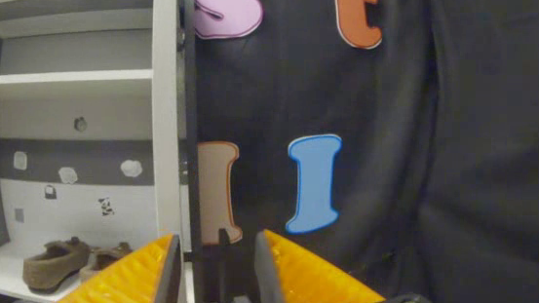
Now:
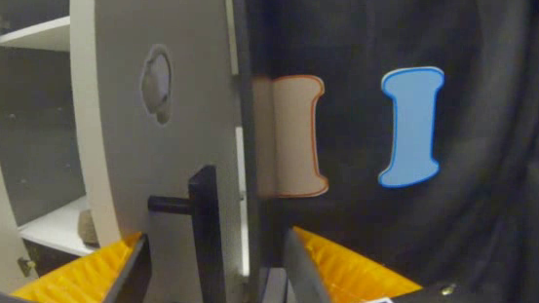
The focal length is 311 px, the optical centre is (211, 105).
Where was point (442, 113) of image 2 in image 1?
[340, 171]
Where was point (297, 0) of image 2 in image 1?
[221, 74]
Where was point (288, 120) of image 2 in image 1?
[208, 180]
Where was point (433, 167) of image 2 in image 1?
[332, 215]
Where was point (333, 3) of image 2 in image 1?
[252, 78]
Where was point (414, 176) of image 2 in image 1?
[316, 223]
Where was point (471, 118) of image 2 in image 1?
[366, 173]
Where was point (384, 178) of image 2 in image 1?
[291, 226]
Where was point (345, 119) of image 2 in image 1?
[256, 177]
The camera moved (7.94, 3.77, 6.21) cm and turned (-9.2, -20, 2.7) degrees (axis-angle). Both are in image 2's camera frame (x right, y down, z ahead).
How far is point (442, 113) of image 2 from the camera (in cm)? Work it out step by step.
In image 1: (340, 171)
Lens distortion: too large to triangulate
Depth by eye: about 50.3 cm
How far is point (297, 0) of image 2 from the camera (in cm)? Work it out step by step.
In image 1: (221, 74)
Lens distortion: too large to triangulate
Depth by eye: about 55.5 cm
